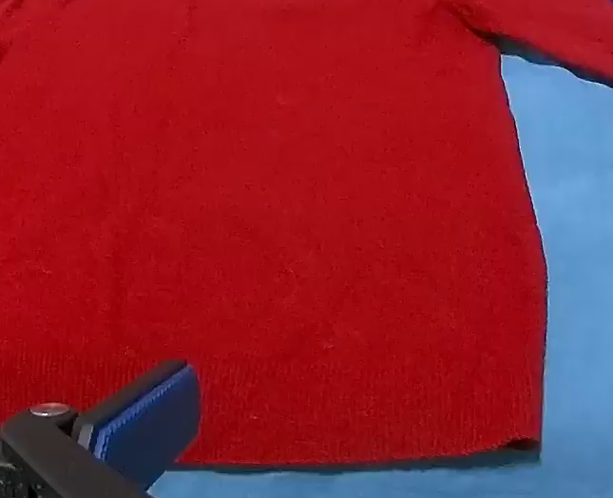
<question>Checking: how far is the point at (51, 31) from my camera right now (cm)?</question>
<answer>60.8 cm.</answer>
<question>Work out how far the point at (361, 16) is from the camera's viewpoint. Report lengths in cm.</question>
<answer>55.5 cm.</answer>
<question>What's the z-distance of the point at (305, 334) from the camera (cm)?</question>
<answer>38.1 cm.</answer>
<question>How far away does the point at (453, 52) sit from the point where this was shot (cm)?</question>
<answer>51.6 cm.</answer>
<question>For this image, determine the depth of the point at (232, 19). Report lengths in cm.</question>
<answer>58.2 cm.</answer>
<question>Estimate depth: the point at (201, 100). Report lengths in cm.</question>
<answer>51.5 cm.</answer>
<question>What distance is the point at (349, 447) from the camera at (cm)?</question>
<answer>33.8 cm.</answer>
